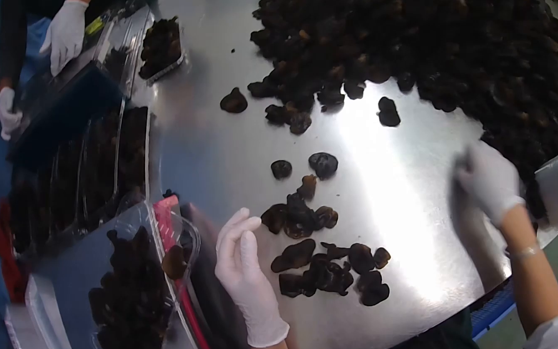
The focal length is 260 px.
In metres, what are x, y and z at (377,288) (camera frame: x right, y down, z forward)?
(0.123, 0.148, 0.290)

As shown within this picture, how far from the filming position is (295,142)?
0.394m

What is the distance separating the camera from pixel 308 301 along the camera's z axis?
0.319 m

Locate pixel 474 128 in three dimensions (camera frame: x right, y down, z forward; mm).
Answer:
(333, -90, 347)

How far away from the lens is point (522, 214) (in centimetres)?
20.9

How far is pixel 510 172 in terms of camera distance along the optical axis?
0.241 m

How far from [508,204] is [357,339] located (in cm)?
27.2

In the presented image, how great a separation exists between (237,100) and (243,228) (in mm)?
232

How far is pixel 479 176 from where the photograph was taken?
10.37 inches

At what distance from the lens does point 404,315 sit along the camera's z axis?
0.282m

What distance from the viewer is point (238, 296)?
10.32 inches

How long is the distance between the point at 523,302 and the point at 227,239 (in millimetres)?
403

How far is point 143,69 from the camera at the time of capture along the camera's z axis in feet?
1.682

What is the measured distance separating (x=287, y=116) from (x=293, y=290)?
25.4 centimetres

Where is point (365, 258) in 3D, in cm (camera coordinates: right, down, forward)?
(10.9, 10.9, 30.6)

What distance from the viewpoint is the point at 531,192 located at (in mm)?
284

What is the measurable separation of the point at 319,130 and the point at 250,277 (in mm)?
239

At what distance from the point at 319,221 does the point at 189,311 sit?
20.6cm
